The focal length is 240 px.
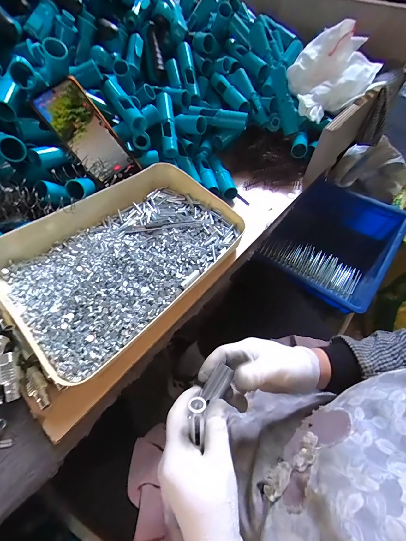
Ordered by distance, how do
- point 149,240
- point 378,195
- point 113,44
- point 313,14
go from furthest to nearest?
point 378,195, point 313,14, point 113,44, point 149,240

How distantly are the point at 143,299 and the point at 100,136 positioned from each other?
274mm

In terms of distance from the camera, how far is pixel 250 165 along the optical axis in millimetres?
513

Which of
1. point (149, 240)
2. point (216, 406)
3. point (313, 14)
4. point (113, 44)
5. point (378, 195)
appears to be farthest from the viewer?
point (378, 195)

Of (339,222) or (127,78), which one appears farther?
(339,222)

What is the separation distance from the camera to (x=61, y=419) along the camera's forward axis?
0.272 meters

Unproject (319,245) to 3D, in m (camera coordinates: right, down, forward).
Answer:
(0.432, -0.093, 0.892)

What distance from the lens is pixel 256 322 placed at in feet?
2.389

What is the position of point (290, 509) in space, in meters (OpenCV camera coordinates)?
(0.071, 0.194, 0.195)

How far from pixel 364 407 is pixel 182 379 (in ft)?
1.959

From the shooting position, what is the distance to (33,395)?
0.274 m

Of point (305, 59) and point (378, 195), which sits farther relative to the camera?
point (378, 195)

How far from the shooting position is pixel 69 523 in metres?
0.411

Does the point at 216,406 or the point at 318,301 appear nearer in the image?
the point at 216,406

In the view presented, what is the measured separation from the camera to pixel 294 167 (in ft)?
1.617

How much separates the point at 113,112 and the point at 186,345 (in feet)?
1.978

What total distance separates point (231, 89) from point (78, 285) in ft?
1.577

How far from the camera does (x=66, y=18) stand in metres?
0.407

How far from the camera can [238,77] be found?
0.485 metres

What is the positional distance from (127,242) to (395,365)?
15.98 inches

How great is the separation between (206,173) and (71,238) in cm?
27.7

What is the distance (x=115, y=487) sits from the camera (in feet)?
1.244

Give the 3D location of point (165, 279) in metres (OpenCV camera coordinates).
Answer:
(-0.052, 0.012, 0.328)
